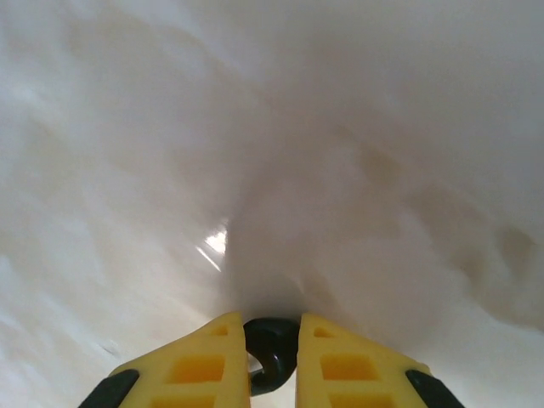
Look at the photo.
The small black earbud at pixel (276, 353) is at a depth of 8.8 centimeters.
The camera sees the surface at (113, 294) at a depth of 10.1 centimeters.
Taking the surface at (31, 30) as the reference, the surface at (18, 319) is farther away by 3.4 centimeters.
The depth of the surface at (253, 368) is 9.6 centimeters.
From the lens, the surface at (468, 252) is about 7.7 centimeters away.
